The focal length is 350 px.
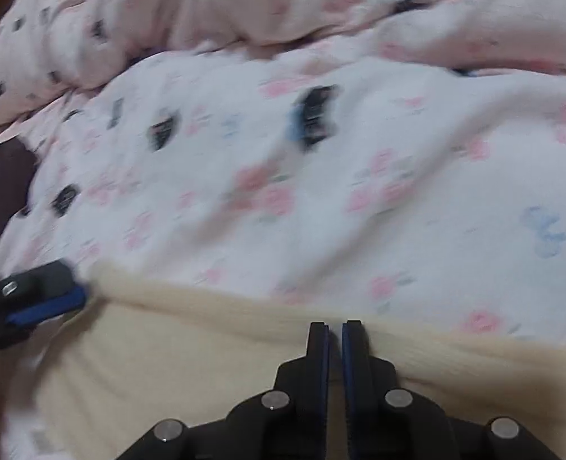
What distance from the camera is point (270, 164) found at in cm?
15.7

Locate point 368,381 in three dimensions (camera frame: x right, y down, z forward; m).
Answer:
(0.021, 0.039, 0.080)

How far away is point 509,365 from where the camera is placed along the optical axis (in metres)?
0.089

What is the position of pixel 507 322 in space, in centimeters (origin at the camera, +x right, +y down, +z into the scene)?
(7.8, 3.3, 9.9)

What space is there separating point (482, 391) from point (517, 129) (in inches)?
3.88

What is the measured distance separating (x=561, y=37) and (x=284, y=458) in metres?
0.211

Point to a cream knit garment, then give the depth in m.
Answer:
(162, 381), 0.140 m

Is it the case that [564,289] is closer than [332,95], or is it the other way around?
[564,289]

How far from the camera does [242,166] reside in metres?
0.162

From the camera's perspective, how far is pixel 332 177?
13.6cm

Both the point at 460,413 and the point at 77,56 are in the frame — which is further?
the point at 77,56

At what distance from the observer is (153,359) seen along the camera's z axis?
0.485ft

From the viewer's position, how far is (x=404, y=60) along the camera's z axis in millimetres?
167

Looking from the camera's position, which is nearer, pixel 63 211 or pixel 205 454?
pixel 205 454

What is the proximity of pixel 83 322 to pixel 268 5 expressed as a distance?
0.232 m

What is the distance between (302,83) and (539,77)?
113 millimetres

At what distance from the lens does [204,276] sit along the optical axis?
0.574ft

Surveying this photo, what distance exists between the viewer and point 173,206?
0.655 ft
